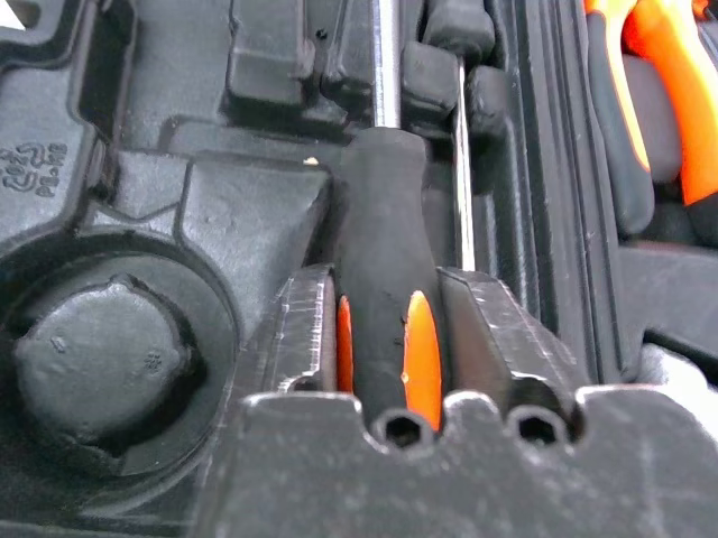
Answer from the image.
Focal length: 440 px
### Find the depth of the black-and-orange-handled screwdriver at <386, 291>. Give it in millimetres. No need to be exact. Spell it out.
Eighty-eight millimetres

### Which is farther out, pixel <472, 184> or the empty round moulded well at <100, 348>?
Pixel <472, 184>

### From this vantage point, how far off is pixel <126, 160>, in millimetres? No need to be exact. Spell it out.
One hundred ten millimetres

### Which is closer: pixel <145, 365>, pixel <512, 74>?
Pixel <145, 365>

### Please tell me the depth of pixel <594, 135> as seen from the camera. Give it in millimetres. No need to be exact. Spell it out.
One hundred twenty-five millimetres

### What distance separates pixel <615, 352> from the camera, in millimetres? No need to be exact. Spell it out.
One hundred ten millimetres

